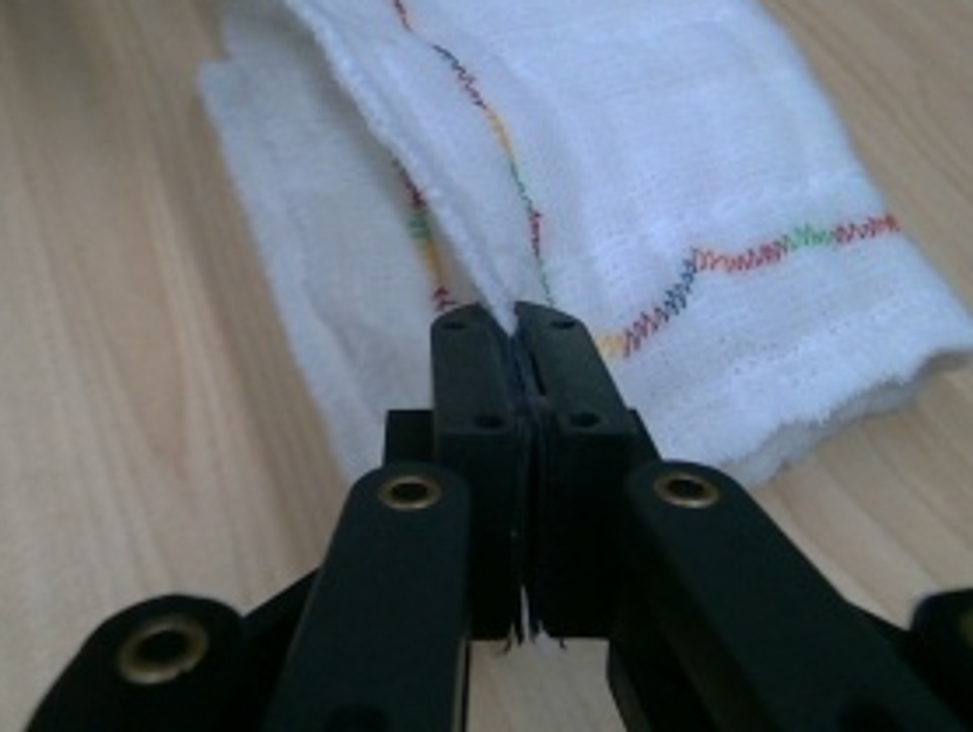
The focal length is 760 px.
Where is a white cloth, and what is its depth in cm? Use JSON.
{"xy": [526, 120], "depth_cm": 14.0}
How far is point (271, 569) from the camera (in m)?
0.134
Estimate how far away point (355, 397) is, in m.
0.142
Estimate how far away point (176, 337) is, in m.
0.154
